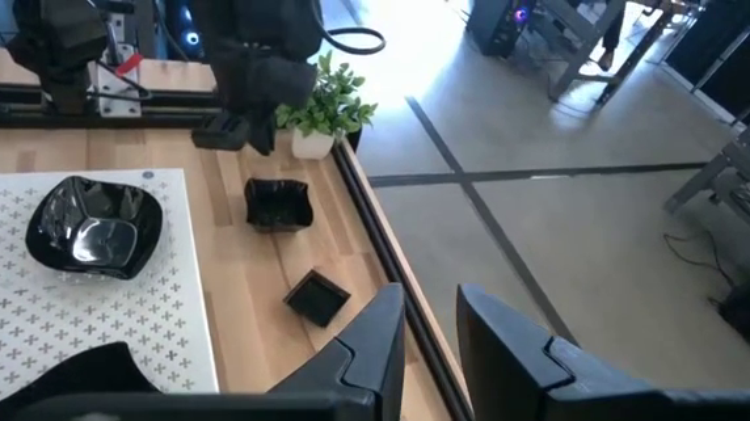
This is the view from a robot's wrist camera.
**Question:** I need to center on the wavy black dish located at (93, 231). Shift left or right?
**Answer:** Left.

**Question:** How deep is the wavy black dish located at (93, 231) relative to the fingertips, in the gripper's pointing direction?
**Answer:** Around 20.9 centimetres.

